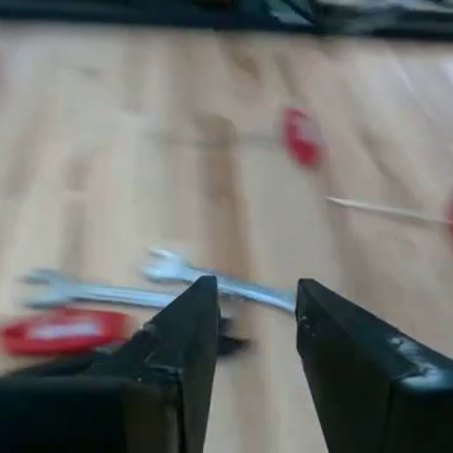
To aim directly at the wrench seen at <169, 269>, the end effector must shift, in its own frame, down.
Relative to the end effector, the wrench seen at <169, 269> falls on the left.
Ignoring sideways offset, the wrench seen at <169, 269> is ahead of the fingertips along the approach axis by 0.16 m.
